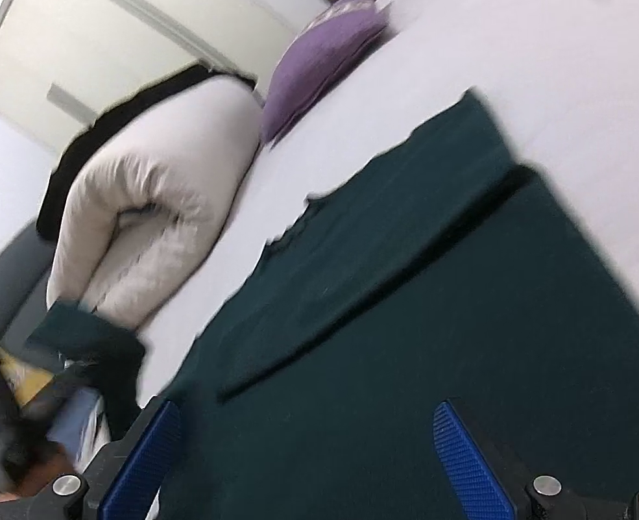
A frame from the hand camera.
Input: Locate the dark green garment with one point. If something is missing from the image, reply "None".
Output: (382, 400)
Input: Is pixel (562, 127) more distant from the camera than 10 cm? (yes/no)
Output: Yes.
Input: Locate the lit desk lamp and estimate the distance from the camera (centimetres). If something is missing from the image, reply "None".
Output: None
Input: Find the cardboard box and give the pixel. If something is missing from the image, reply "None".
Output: None
